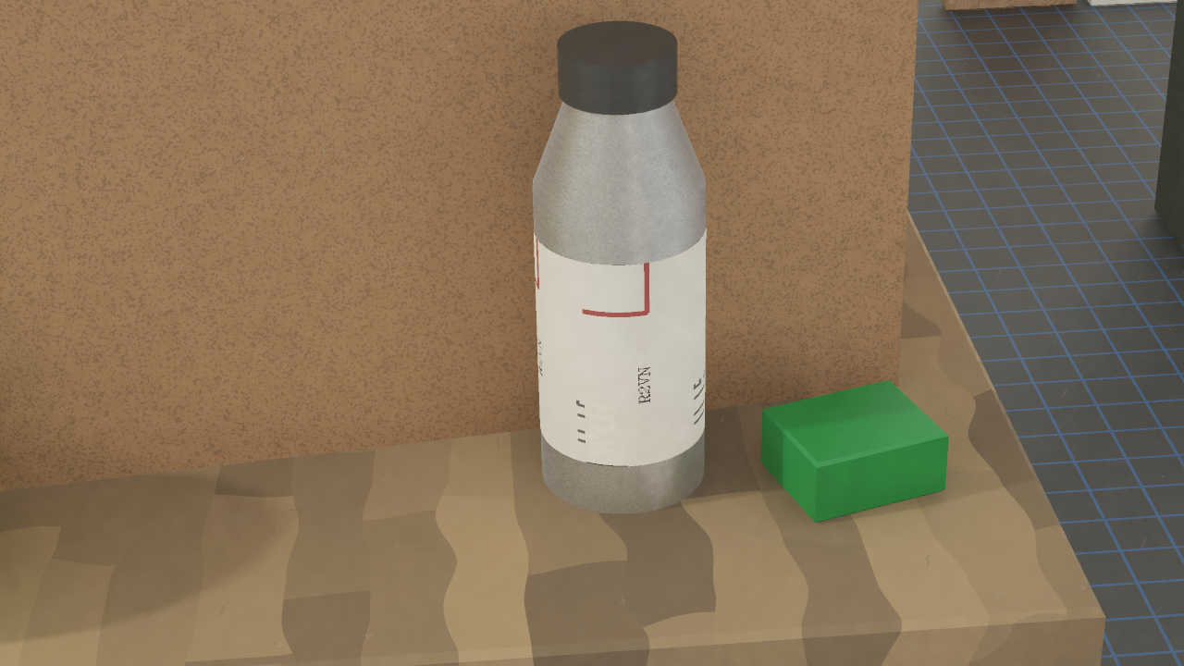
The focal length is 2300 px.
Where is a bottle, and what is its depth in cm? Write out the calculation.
Location: (620, 277)
Endpoints: (619, 21), (619, 513)
Size in the image = 513 - 21 = 492 px
Physical size ≈ 13.1 cm
Distance = focal length * physical size / size in the image = 2300 * 13.1 / 492 = 61.2 cm
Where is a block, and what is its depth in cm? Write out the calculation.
Location: (854, 450)
Endpoints: (769, 471), (939, 428)
Size in the image = sqrt((939 - 769)^2 + (471 - 428)^2) = 175 px
Physical size ≈ 4.7 cm
Distance = focal length * physical size / size in the image = 2300 * 4.7 / 175 = 61.8 cm
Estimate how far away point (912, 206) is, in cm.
292.9
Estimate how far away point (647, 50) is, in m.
0.566
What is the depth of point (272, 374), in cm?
62.7
